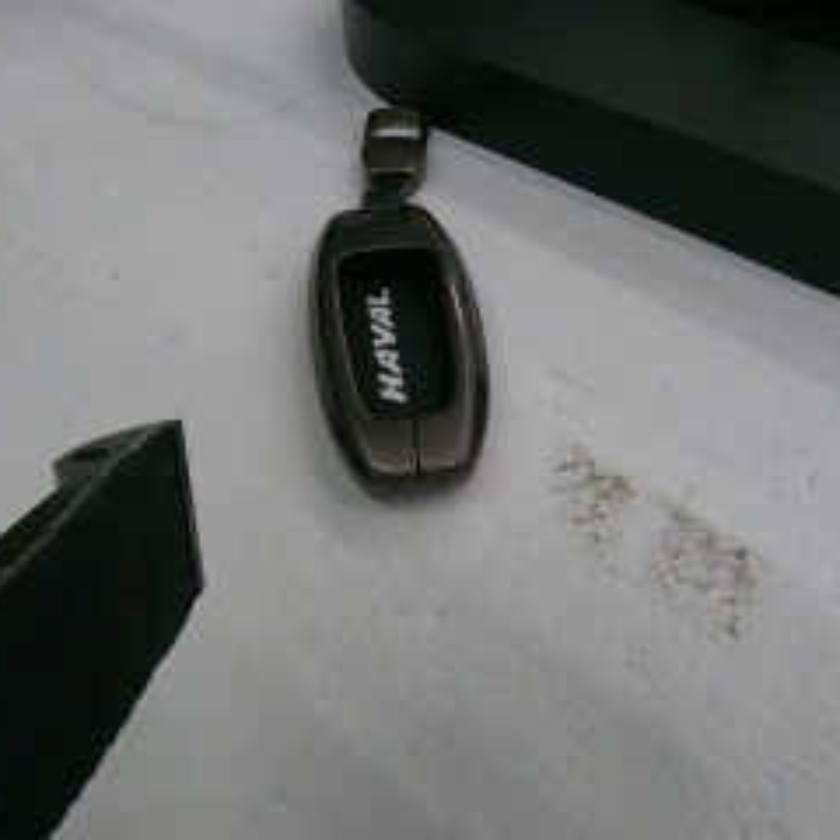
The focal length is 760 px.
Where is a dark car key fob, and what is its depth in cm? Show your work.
Pixel: (393, 313)
Opposite edges: (309, 315), (471, 288)
Size in pixels = √((471 - 309)² + (315 - 288)²) = 164 px
Real size ≈ 4.0 cm
Depth = focal length · real size / size in pixels = 760 · 4.0 / 164 = 18.5 cm
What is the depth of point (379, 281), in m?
0.19
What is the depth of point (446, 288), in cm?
18.5
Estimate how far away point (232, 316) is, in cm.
20.2
